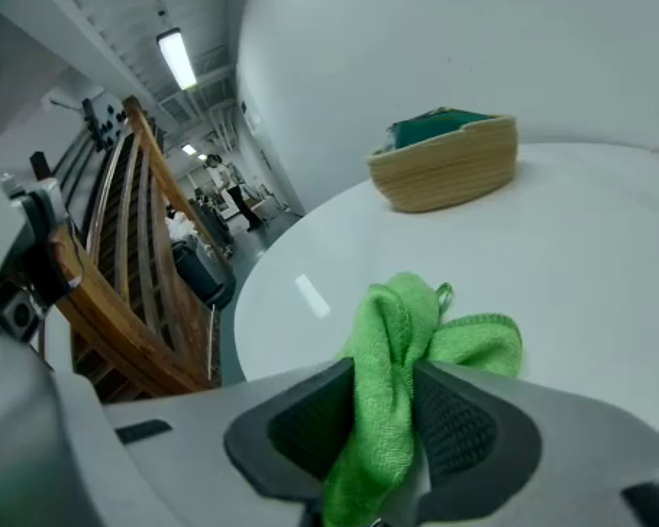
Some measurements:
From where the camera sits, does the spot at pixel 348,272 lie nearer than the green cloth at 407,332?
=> No
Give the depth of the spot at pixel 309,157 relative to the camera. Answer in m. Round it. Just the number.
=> 1.59
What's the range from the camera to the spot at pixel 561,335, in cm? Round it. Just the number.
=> 8
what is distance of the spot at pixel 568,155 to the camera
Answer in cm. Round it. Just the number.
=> 19
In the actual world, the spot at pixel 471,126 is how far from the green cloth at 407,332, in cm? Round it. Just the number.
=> 23
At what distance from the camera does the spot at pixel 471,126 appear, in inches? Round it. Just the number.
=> 7
